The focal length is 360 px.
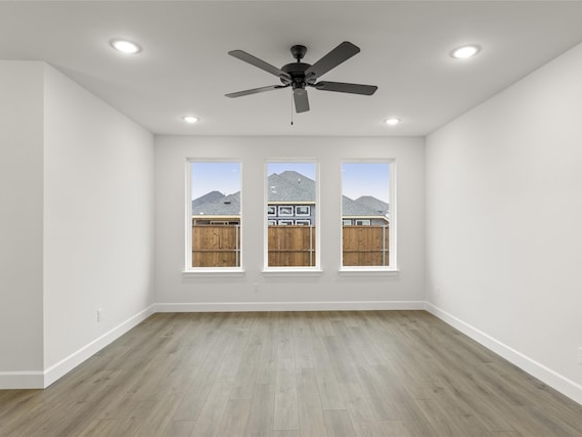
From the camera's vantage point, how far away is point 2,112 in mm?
2784

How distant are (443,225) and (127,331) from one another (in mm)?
4123

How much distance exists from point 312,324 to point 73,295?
102 inches

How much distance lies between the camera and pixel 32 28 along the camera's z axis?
2.33 metres

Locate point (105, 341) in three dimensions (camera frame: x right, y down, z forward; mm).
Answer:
(-1918, 1273, 3733)

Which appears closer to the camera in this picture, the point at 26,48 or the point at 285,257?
the point at 26,48

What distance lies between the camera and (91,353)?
11.3ft

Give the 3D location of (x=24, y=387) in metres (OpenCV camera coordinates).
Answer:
(-2.05, 1.30, 2.77)

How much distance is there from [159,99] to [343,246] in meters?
3.17

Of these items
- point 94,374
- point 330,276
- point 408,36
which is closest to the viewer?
point 408,36

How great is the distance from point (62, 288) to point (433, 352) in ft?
11.2

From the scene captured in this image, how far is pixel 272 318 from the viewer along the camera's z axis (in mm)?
4704

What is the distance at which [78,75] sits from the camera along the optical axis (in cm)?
308

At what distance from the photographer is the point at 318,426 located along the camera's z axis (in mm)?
2214

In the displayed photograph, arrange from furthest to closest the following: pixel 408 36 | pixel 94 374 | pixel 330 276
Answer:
pixel 330 276, pixel 94 374, pixel 408 36

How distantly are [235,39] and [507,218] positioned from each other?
2823 mm

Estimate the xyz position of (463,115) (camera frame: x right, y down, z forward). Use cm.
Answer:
(200, -119, 409)

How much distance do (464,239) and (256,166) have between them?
2921mm

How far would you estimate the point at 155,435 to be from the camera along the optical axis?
7.02 feet

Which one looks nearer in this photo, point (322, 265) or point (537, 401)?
point (537, 401)

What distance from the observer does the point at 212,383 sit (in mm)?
2839

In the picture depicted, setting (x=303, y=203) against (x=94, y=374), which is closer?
(x=94, y=374)

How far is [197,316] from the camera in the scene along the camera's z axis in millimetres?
4845
